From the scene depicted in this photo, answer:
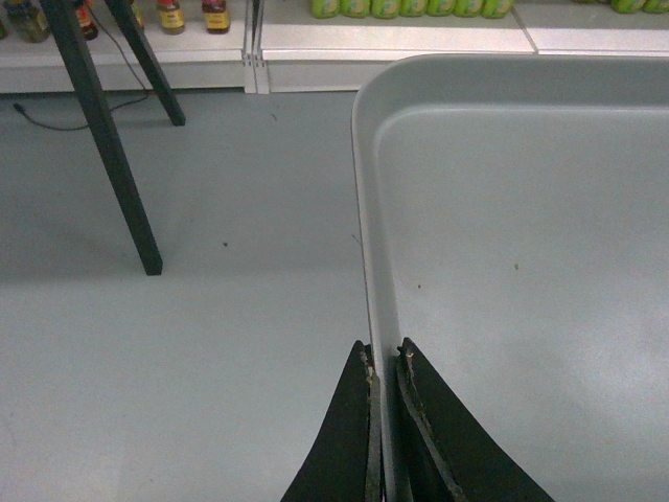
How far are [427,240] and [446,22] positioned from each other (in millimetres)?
1593

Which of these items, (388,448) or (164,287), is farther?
(164,287)

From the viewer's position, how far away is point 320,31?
1388 mm

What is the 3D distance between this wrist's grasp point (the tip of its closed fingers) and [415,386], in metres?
0.021

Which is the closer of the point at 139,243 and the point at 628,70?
the point at 628,70

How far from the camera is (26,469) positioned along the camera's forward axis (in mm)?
815

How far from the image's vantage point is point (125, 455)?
833 mm

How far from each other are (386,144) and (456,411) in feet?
0.323

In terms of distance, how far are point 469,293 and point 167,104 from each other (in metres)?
1.357

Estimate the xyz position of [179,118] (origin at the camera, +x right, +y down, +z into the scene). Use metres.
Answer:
(-0.510, -0.442, 1.338)

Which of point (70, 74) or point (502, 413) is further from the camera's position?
point (70, 74)

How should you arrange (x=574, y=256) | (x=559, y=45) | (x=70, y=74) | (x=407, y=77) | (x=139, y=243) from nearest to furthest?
(x=574, y=256) < (x=407, y=77) < (x=70, y=74) < (x=139, y=243) < (x=559, y=45)

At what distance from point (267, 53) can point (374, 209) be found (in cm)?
137.1

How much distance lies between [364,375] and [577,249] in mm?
85

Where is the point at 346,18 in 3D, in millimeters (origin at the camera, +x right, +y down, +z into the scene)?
(23, -822, 1441)

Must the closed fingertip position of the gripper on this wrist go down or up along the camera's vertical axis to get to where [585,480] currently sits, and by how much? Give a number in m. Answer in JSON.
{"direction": "down", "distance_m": 0.028}

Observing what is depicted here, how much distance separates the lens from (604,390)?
0.103 metres

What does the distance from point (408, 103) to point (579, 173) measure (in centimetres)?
6.5

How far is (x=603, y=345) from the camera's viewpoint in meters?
0.110

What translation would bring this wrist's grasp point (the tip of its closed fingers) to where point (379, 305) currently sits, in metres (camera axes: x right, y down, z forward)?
(0.002, -0.010, 0.010)

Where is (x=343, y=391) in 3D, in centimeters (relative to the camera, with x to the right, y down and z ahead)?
(0.1, 2.5, 7.8)

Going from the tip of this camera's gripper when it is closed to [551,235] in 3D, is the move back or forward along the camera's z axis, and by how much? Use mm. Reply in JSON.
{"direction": "forward", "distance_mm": 29}

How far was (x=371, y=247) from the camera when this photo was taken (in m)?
0.119

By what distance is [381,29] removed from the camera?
1.410 m

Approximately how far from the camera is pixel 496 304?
11.5 cm

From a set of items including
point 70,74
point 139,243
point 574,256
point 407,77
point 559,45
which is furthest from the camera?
point 559,45

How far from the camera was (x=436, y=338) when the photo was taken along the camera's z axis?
11.0 centimetres
